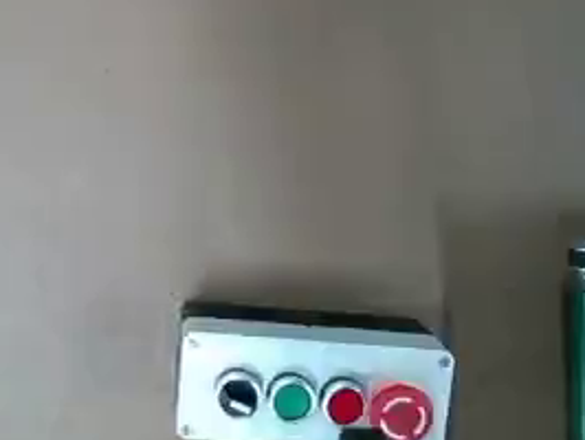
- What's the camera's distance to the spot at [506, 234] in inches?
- ~24.6 inches
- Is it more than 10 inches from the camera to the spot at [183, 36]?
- Yes
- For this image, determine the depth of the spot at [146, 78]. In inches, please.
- ~22.2 inches
